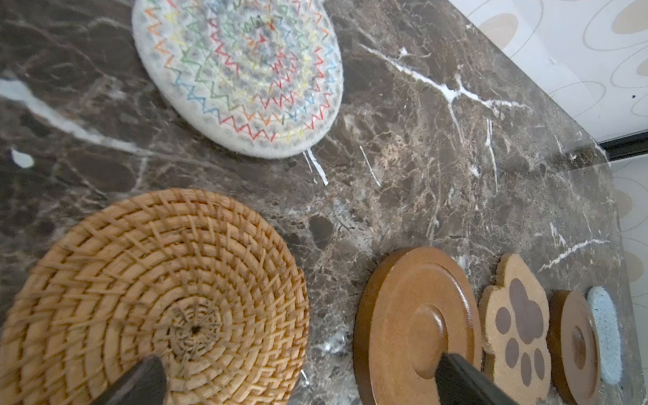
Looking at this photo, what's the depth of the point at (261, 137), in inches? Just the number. 5.1
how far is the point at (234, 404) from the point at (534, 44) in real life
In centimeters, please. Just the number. 49.0
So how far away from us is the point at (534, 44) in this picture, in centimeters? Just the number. 38.6
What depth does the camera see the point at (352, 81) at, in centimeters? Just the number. 18.2
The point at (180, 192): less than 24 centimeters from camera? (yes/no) Yes
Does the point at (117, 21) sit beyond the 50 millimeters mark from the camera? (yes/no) Yes
